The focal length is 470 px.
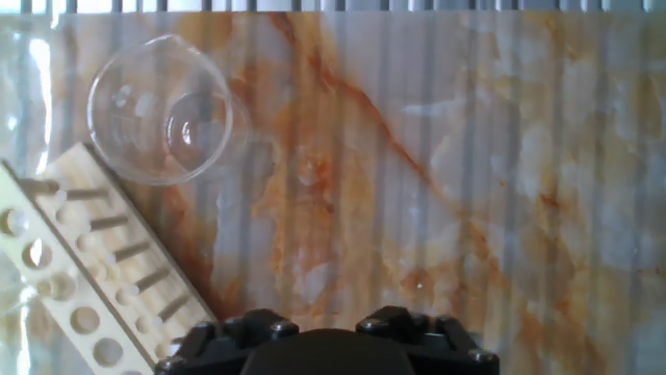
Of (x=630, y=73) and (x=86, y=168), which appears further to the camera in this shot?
(x=630, y=73)

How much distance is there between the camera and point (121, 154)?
0.334 metres

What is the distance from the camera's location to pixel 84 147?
408mm

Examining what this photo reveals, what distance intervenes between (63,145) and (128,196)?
72 millimetres

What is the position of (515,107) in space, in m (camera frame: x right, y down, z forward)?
(0.165, -0.069, 0.434)

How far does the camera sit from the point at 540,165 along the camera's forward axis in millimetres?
435

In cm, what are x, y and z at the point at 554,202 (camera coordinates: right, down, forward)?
(20.1, 1.8, 43.5)

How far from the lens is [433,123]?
431 mm

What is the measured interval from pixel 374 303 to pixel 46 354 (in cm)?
29.5

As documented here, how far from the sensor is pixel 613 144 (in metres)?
0.437

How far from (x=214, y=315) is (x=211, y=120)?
17.5cm

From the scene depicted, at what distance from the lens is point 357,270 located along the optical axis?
16.90 inches

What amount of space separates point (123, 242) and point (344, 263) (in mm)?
194

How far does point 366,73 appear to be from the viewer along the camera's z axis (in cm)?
42.9

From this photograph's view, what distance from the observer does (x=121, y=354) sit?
1.119 ft
